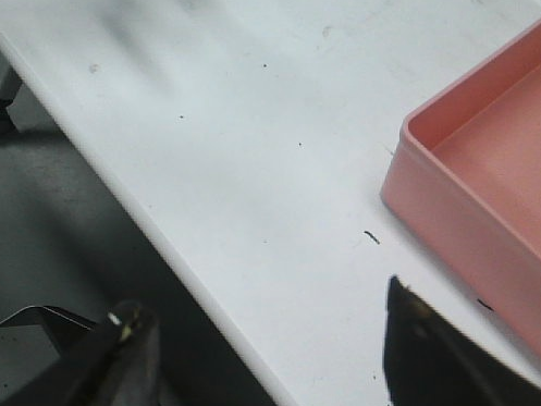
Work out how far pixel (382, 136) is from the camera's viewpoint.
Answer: About 18.8 inches.
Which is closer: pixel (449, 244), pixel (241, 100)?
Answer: Pixel (449, 244).
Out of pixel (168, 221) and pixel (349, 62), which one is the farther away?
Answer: Pixel (349, 62).
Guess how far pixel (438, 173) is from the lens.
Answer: About 14.0 inches.
